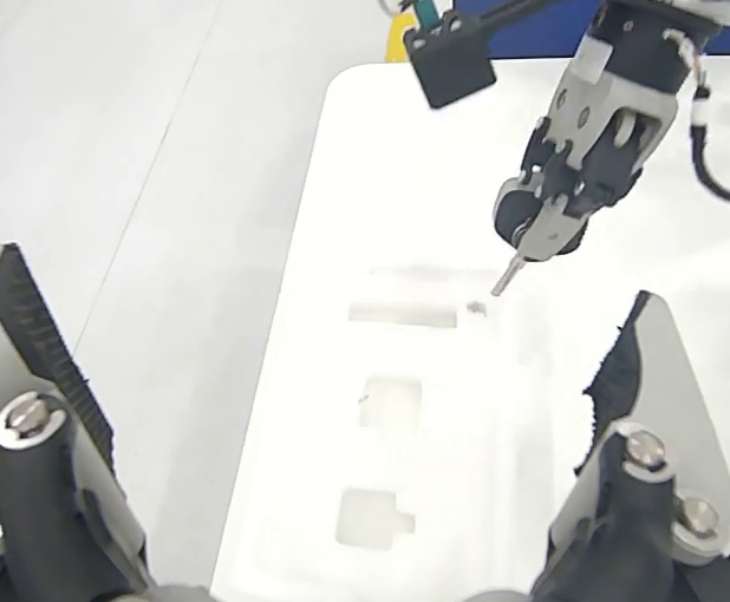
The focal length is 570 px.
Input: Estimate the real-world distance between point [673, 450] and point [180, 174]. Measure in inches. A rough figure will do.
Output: 62 in
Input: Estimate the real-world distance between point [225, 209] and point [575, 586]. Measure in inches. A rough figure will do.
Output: 57 in
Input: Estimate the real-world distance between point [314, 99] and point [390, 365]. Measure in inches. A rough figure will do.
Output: 50 in
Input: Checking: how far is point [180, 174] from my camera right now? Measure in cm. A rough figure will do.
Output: 151 cm or so.
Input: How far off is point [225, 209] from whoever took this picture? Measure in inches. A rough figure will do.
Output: The camera is 56 in from point [225, 209].
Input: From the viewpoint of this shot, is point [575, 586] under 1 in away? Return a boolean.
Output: false
